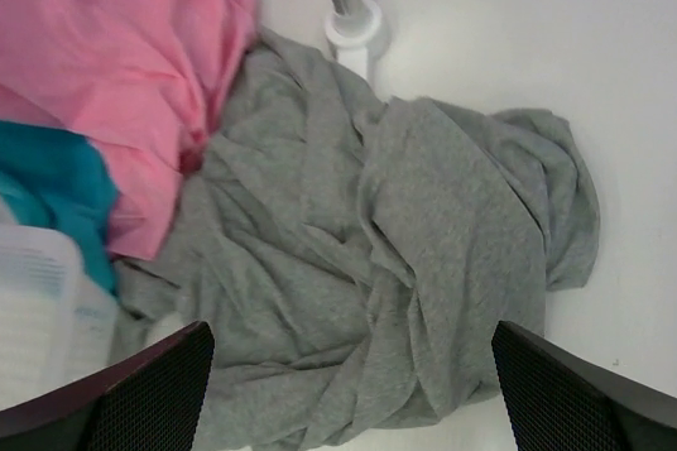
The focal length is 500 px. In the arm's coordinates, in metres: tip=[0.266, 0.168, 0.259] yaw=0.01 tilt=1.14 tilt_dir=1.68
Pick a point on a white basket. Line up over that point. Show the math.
White basket: pixel (28, 321)
Where the gripper would land: (413, 372)
Gap right in the picture: about -0.360 m
Gap up in the picture: about 0.055 m
Picture right, in the arm's axes = (cos(yaw), sin(yaw)) = (cos(0.01), sin(0.01)) = (1.000, 0.010)
Picture up, in the arm's axes = (-sin(yaw), cos(yaw)) = (-0.010, 1.000)
Move = gap right * picture right + gap up * picture up = -0.360 * (1.000, 0.010) + 0.055 * (-0.010, 1.000) = (-0.361, 0.051) m
Target = tip + move = (0.266, 0.168) + (-0.361, 0.051) = (-0.095, 0.219) m
Length of the move = sqrt((-0.361)^2 + 0.051^2) = 0.365 m
Lined up before the move (within 0.02 m)? 0.365 >= 0.02, so no
